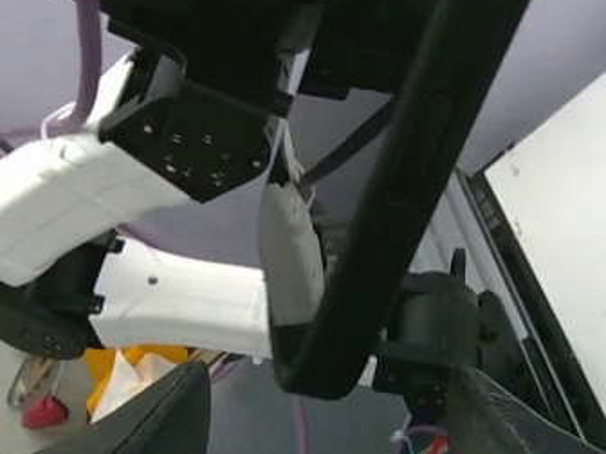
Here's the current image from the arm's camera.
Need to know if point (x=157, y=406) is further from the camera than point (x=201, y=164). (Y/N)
N.

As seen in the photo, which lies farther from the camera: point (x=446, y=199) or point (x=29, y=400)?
Point (x=29, y=400).

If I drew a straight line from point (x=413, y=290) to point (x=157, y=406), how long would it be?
38.0 cm.

